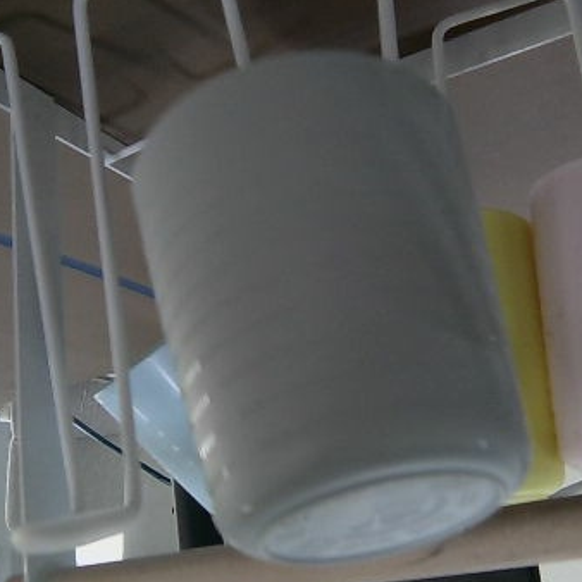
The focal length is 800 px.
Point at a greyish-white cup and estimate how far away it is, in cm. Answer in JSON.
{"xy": [324, 329], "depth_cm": 11.8}
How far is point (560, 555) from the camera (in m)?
0.169
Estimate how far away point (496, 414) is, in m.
0.124
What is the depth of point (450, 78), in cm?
31.0
